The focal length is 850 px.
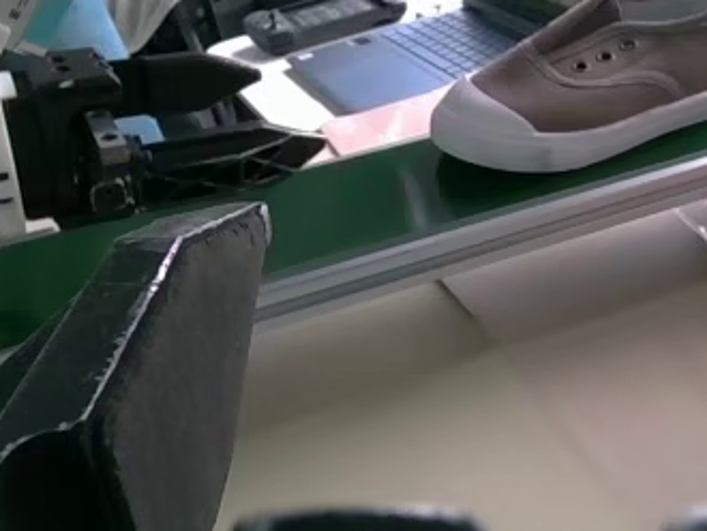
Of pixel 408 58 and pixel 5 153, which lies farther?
pixel 408 58

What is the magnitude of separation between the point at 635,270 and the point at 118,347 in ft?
1.236

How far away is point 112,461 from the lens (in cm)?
6.4

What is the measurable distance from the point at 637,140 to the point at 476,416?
0.143 metres

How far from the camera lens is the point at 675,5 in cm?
37.3

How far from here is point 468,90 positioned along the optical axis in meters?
0.372

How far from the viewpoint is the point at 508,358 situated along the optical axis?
0.380 meters

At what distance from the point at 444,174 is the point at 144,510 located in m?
0.324

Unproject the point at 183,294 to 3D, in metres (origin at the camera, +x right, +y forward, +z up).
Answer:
(-0.015, 0.077, -0.002)

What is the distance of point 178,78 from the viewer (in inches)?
14.87

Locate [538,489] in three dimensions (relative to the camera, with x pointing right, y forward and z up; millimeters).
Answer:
(71, 322, -85)

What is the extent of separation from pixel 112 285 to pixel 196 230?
14 millimetres

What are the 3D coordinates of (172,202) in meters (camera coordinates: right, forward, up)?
(-0.074, 0.363, 0.027)

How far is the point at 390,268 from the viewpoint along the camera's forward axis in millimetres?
343

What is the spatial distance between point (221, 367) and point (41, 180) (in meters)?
0.265

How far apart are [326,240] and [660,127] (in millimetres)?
161

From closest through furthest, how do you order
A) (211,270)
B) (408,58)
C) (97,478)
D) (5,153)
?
(97,478), (211,270), (5,153), (408,58)

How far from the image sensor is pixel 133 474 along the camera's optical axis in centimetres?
6.6

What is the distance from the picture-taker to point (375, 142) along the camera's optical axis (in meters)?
0.568

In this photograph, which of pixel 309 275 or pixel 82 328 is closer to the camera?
pixel 82 328

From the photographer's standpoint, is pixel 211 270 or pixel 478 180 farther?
pixel 478 180

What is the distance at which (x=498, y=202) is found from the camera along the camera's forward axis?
14.07 inches

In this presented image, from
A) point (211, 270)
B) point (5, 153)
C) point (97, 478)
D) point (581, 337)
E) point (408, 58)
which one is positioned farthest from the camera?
point (408, 58)
